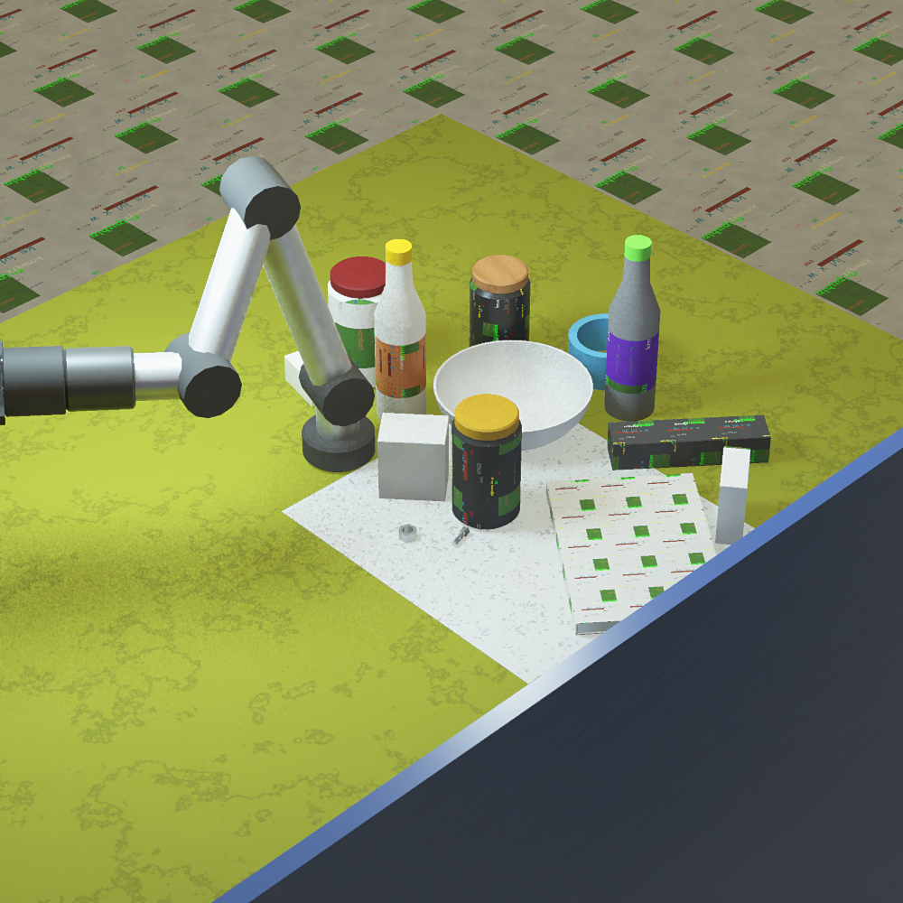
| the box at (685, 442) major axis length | 0.6 feet |
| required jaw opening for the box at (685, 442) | 0.2 feet |
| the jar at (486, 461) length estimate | 0.5 feet |
